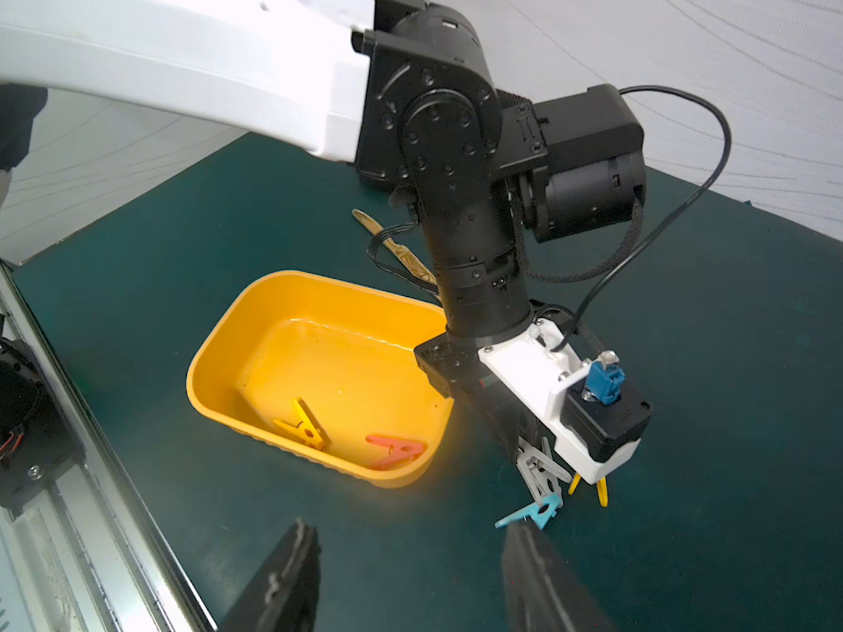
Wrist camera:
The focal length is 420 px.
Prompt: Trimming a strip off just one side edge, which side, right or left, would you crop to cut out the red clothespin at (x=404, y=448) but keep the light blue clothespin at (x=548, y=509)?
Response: left

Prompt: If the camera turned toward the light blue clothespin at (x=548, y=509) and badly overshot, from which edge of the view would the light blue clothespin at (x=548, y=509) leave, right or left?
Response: left

